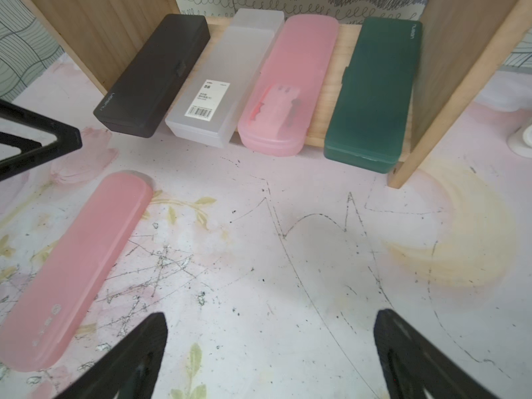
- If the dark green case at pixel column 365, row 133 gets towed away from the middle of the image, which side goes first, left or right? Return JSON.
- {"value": "right"}
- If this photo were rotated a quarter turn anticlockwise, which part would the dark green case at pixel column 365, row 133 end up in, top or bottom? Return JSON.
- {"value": "top"}
